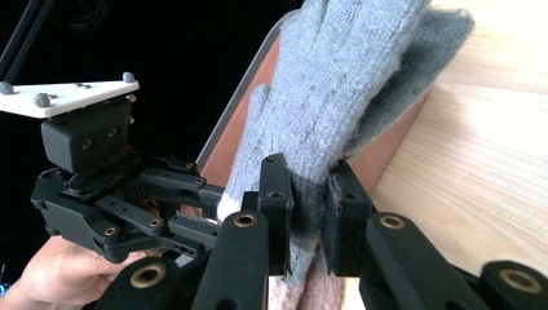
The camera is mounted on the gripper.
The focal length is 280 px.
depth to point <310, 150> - 9.6 cm
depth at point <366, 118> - 9.8 cm
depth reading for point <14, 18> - 63.3 cm
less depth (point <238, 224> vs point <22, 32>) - point <238, 224>
